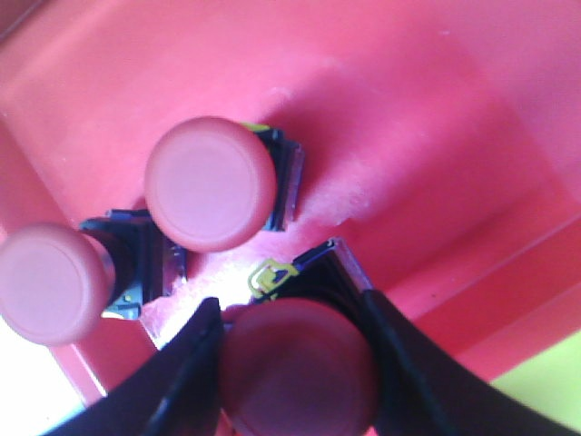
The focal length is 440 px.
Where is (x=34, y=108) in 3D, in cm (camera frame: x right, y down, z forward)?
(-12.4, -4.8, 21.5)

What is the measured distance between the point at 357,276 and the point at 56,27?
0.606 feet

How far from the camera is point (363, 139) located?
191mm

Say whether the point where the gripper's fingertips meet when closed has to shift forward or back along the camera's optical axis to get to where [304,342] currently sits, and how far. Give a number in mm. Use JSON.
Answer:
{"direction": "back", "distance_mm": 23}

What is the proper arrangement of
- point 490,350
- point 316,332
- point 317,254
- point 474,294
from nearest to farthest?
point 316,332 → point 317,254 → point 490,350 → point 474,294

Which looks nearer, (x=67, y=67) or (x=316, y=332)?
(x=316, y=332)

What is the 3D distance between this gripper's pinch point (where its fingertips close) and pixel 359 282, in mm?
25

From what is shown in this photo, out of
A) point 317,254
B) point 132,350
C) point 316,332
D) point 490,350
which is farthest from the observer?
point 132,350

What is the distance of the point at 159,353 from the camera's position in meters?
0.087

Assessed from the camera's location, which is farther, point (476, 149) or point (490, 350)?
point (476, 149)

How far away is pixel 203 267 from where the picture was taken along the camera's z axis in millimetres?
205

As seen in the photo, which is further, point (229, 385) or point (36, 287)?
point (36, 287)

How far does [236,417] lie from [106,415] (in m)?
0.035

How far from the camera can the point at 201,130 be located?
0.398ft

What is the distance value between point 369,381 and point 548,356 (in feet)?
0.417

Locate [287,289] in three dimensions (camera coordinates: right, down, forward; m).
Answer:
(-0.002, 0.023, 0.127)

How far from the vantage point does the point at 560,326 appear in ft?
0.506

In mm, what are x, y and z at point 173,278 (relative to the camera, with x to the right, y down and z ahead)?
(-53, 31, 196)

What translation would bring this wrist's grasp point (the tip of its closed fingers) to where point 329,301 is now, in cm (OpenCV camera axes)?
(0.9, -0.6, 0.8)

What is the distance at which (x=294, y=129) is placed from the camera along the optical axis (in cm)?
19.6

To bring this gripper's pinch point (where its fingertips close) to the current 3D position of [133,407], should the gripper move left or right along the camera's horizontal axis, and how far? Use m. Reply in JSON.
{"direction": "left", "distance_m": 0.025}

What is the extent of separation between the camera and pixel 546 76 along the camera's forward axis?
178mm

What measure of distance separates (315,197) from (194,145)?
8.3 cm

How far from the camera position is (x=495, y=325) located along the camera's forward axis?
0.529 feet

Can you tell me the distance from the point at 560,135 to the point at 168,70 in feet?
0.552

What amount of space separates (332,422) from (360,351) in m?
0.015

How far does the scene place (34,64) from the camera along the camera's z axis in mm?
214
